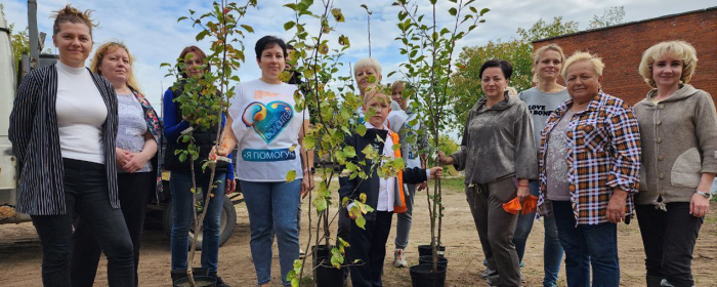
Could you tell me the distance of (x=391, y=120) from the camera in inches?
145

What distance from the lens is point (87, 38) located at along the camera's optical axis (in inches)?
88.0

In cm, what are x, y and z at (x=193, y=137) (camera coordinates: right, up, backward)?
(-114, 4, -305)

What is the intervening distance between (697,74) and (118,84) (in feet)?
66.5

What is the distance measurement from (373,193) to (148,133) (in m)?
1.47

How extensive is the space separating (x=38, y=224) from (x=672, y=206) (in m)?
3.06

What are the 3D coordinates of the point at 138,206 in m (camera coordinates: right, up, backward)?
(-1.29, -0.37, -2.61)

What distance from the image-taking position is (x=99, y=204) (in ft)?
7.23

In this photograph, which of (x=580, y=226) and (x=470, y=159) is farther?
(x=470, y=159)

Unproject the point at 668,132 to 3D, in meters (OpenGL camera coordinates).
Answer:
(1.60, 0.06, -2.29)

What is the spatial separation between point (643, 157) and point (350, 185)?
165 cm

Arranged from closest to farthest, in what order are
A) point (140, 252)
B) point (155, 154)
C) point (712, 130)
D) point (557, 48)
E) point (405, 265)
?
point (712, 130) → point (155, 154) → point (557, 48) → point (405, 265) → point (140, 252)

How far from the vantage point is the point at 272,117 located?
2.82 meters

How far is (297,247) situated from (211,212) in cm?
84

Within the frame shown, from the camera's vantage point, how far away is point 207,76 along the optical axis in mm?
2609

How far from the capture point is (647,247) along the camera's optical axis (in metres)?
2.39

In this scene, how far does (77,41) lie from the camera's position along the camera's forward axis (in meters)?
2.18

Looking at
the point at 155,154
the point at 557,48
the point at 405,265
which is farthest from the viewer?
the point at 405,265

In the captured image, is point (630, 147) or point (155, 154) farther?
point (155, 154)

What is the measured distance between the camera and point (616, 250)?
239cm

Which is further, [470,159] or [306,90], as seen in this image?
[470,159]

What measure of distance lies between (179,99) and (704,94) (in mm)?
3018

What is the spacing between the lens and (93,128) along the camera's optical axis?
2.25 metres
